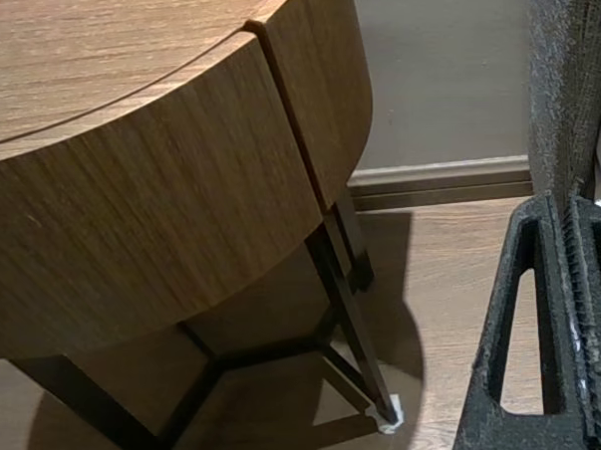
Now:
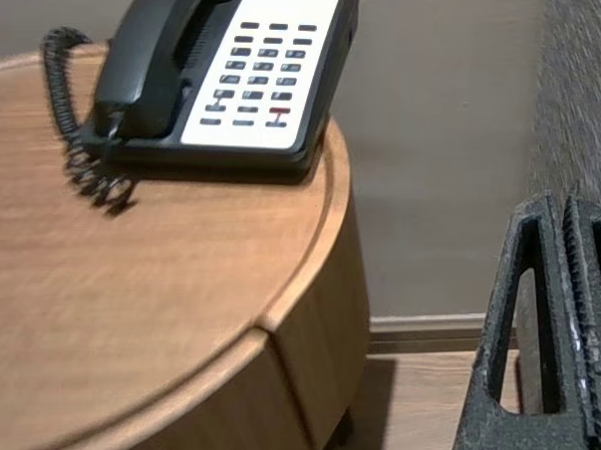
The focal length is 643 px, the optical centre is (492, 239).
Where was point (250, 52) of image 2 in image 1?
out of view
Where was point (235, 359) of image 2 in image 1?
[225, 50]
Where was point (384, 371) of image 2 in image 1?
[399, 223]
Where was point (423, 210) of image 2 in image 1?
[425, 36]
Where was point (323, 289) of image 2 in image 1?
[313, 8]
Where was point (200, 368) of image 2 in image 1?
[190, 62]
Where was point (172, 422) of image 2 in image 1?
[165, 104]
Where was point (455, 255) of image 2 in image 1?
[463, 89]
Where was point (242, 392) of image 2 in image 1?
[235, 90]
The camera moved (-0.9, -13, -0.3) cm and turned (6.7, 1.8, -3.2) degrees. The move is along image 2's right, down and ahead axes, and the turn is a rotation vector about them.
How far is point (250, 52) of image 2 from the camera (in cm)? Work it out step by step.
Same point in image 1: out of view, so can't triangulate
Estimated depth ≈ 47.8 cm
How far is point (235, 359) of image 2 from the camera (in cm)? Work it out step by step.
Same point in image 1: (225, 50)
Lens distortion: small
With the camera's turn undone = (225, 50) rotated by (-6.7, -1.8, 3.2) degrees = (218, 113)
Disparity in y = 113 - 359 = -246 px
Pixels from centre = 113 - 239 = -126 px
Depth = (focal length · move down - pixels from centre · move ahead) / disparity = (643 · (-13) - (-126) · (-0.3)) / (-246) = (-8359 - 37.8) / (-246) = -8396.8 / (-246) = 34.1 cm
